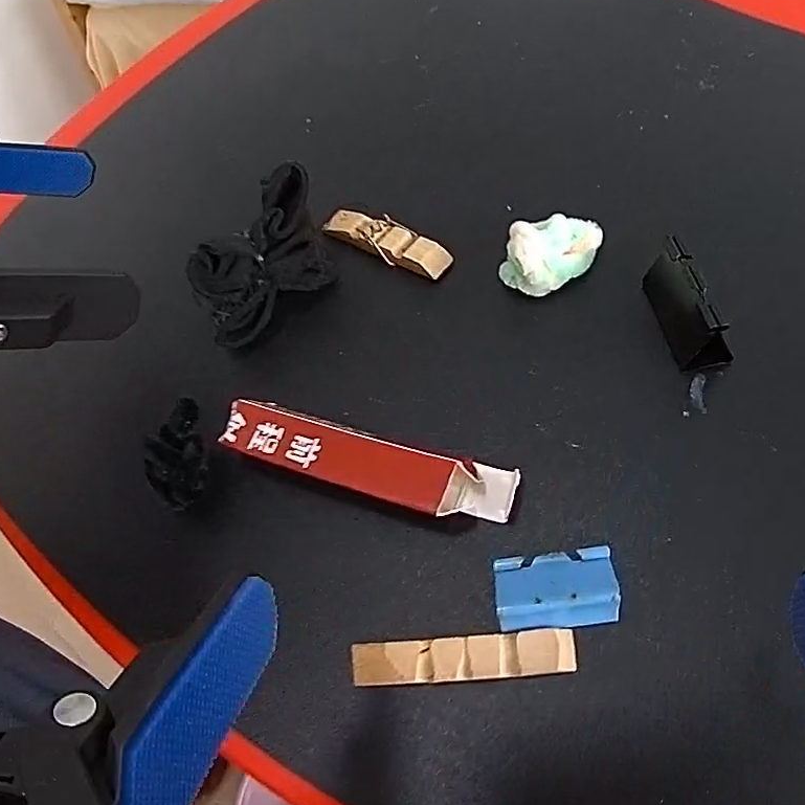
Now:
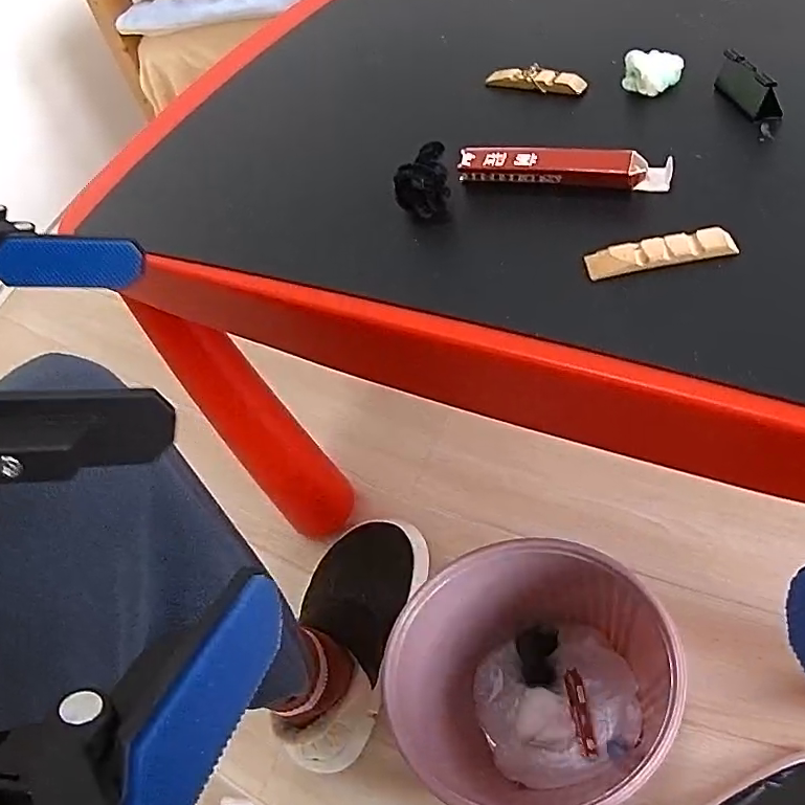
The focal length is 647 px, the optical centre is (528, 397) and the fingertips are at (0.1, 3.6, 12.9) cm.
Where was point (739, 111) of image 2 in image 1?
[668, 345]
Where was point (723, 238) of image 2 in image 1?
[557, 643]
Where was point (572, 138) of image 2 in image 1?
[421, 341]
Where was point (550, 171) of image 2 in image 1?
[328, 482]
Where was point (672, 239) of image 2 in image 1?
[479, 642]
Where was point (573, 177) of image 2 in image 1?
[361, 495]
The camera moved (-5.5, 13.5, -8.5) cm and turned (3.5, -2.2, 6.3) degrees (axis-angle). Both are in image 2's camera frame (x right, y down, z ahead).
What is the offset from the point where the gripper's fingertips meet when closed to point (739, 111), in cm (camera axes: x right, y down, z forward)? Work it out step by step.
Match in image 1: (668, 345)
Lens distortion: too large to triangulate
Estimated depth ≈ 29.5 cm
Right of the camera ≈ 10.8 cm
Down from the camera ≈ -14.6 cm
Offset = (right, down, depth) - fingertips = (10.8, -14.6, 29.5) - (0.1, 3.6, 12.9) = (10.7, -18.2, 16.6) cm
Would closing now pinch that exact spot? no
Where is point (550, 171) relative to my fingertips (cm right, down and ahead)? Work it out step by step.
Match in image 1: (328, 482)
Lens distortion: small
Without the rotation = (328, 482) rotated by (-3.5, 2.2, -6.3) degrees = (366, 542)
Disparity in y = 542 - 171 = 371 px
Pixels from centre = 542 - 397 = 145 px
Depth = (focal length * move down - pixels from centre * move ahead) / disparity = (647 * 13.5 - 145 * (-8.5)) / 371 = (8734.5 - (-1232.5)) / 371 = 9967 / 371 = 26.9 cm
Right of the camera ≈ 0.9 cm
Down from the camera ≈ -9.8 cm
Offset = (right, down, depth) - fingertips = (0.9, -9.8, 26.9) - (0.1, 3.6, 12.9) = (0.8, -13.4, 14.0) cm
Would closing now pinch that exact spot? no
